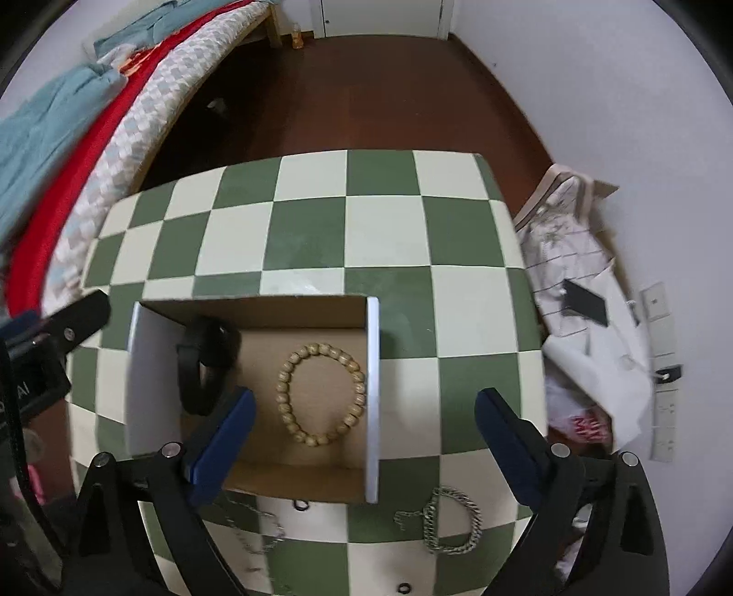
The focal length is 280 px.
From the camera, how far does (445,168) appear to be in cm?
28.1

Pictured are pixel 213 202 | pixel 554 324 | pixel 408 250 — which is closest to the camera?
pixel 408 250

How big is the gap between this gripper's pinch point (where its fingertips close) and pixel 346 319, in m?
0.083

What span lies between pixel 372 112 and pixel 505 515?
124.1 centimetres

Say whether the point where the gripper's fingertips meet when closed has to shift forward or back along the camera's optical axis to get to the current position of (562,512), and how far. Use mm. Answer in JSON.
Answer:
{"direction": "back", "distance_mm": 89}

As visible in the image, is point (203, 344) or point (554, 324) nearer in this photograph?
point (203, 344)

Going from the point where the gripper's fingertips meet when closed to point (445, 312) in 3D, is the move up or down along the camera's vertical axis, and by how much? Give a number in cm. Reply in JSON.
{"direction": "up", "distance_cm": 3.5}

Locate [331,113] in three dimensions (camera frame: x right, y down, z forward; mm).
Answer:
(-133, -800, 934)

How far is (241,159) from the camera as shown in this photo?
2.847 feet

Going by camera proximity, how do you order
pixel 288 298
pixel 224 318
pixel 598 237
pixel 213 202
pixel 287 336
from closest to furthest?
pixel 288 298 < pixel 224 318 < pixel 287 336 < pixel 213 202 < pixel 598 237

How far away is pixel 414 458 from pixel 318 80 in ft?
4.992

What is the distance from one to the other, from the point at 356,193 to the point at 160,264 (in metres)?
0.232

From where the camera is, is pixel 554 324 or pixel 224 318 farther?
pixel 554 324

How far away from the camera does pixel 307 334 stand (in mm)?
228

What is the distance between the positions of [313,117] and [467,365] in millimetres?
1122

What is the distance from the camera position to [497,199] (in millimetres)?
269

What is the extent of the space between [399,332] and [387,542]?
18.5 cm

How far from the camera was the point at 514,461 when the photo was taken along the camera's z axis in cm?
7.0

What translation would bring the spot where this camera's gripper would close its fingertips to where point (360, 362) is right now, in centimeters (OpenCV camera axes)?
(-0.5, 0.4, 9.2)

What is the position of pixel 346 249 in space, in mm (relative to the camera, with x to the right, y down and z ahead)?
(-16, -56, 252)

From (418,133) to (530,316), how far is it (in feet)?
3.101

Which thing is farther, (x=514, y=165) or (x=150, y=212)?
(x=514, y=165)

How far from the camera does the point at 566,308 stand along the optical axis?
0.478m

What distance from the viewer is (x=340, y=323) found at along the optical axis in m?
0.214

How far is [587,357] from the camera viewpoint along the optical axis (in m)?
0.421

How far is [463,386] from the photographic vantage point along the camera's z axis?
21.7 cm

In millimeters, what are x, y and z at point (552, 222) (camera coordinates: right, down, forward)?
(435, -206, 525)
